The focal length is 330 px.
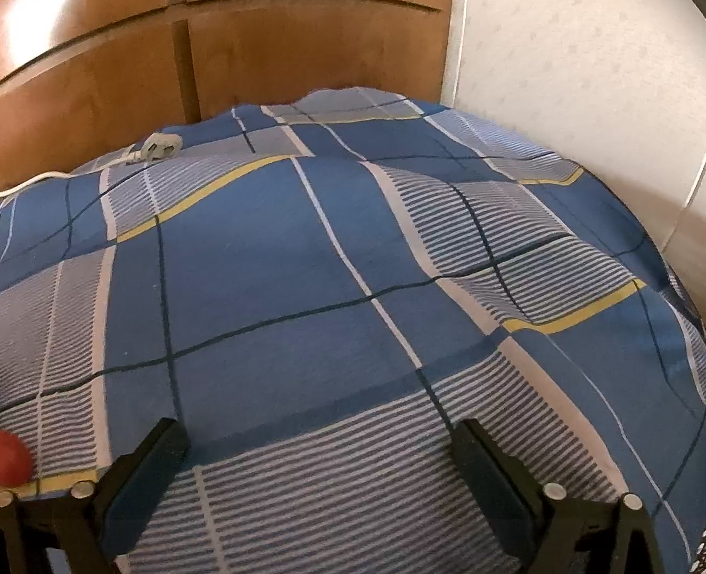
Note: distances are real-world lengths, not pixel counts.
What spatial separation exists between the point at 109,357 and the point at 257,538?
10.0 centimetres

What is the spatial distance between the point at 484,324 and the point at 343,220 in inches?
3.52

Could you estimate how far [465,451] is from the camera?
9.2 cm

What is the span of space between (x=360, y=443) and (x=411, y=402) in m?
0.025

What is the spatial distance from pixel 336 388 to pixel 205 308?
0.070 metres

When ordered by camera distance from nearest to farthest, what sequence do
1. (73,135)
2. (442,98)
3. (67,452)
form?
(67,452) → (73,135) → (442,98)

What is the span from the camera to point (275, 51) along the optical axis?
1.054 ft

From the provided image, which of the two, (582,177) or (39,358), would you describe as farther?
(582,177)

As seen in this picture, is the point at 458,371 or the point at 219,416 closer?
the point at 219,416

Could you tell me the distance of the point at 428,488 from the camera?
9.1cm

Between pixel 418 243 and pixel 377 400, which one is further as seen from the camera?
pixel 418 243

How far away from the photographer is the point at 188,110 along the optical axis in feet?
1.057

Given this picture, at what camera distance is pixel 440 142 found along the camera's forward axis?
0.993ft

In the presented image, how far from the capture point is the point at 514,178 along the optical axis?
10.65 inches

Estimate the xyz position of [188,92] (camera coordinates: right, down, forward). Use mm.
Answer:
(-187, -241, 306)

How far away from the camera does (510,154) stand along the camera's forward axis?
312 mm

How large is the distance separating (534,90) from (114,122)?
0.521 meters

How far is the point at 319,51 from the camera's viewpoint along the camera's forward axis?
34.5 cm

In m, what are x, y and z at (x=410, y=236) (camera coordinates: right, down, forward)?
(0.031, -0.027, 0.172)

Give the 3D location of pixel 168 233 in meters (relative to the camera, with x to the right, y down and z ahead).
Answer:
(-0.108, -0.035, 0.171)

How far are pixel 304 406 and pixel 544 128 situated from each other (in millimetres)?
435

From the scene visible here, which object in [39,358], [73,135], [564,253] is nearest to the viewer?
[39,358]

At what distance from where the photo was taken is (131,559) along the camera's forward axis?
0.191 feet
